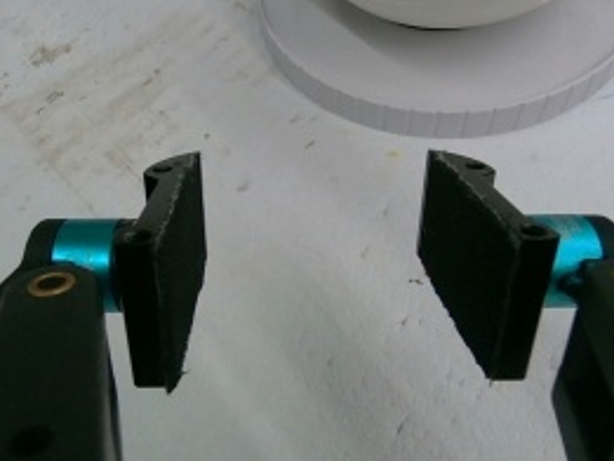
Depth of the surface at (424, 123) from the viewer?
19.9 cm
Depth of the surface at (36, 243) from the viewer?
8.2 cm
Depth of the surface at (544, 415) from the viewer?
15.5 cm
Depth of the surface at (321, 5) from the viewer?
22.6 cm
